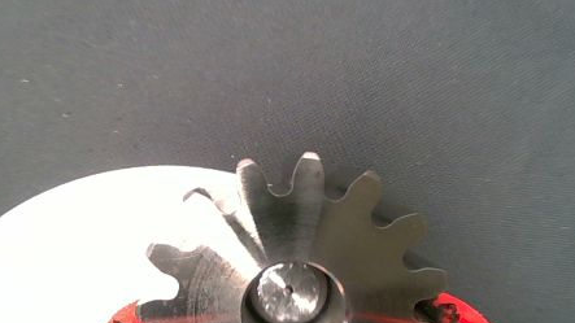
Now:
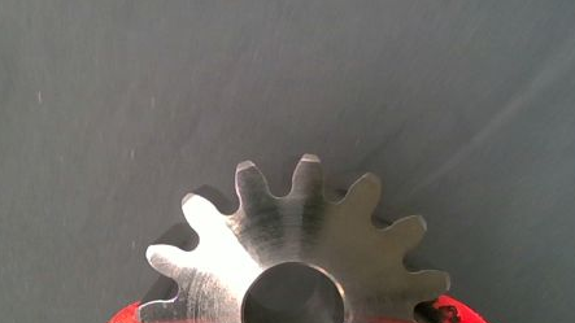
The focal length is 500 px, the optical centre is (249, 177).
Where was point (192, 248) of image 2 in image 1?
moved
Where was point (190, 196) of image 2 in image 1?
moved
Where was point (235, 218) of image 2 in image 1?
moved
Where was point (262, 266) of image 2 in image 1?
moved
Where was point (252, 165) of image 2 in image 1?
moved
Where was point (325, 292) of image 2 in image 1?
on the gripper
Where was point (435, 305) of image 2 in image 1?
on the gripper
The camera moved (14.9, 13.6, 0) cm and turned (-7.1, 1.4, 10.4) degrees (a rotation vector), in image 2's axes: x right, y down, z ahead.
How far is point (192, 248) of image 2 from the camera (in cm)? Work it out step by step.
In image 1: it moved, so can't triangulate
Depth ≈ 7.8 cm
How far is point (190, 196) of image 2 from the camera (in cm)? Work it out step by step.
In image 1: it moved, so can't triangulate
Depth ≈ 7.8 cm
